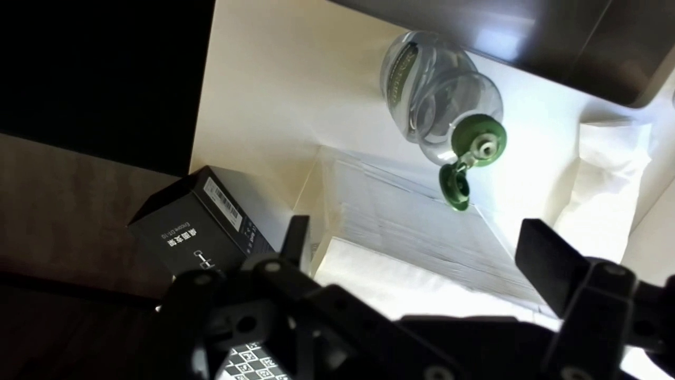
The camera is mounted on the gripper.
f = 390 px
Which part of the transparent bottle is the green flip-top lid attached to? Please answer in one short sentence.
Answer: The green flip-top lid is on the top of the transparent bottle.
What distance separates point (x=427, y=47) from the camera?
Answer: 31.0 cm
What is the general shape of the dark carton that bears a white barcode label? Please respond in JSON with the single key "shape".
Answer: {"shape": "rectangular box"}
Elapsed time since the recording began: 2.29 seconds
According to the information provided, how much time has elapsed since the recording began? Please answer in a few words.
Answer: 2.29 seconds
The spot seen at (x=390, y=210) is how far from the camera?
Answer: 39.2 cm
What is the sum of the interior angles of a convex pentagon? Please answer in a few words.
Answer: 540 degrees
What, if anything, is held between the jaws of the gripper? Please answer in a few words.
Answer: Nothing is being held.
